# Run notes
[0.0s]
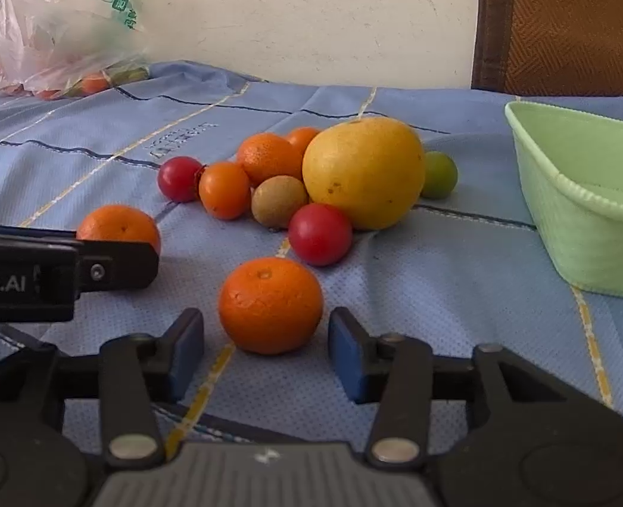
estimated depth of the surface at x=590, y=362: 6.2 in
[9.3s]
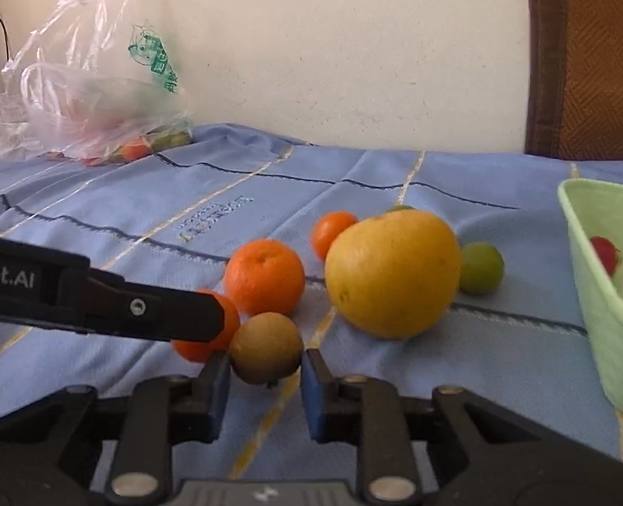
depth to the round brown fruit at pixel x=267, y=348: 5.2 in
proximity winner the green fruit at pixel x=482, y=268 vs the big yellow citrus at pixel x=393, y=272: the big yellow citrus
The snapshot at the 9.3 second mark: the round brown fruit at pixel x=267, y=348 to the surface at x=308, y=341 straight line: 2.9 in
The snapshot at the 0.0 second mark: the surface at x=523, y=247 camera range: 8.8 in
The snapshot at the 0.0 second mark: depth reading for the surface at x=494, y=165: 12.3 in
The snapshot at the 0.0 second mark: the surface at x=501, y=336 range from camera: 6.6 in
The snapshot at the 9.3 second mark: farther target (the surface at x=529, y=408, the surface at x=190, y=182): the surface at x=190, y=182
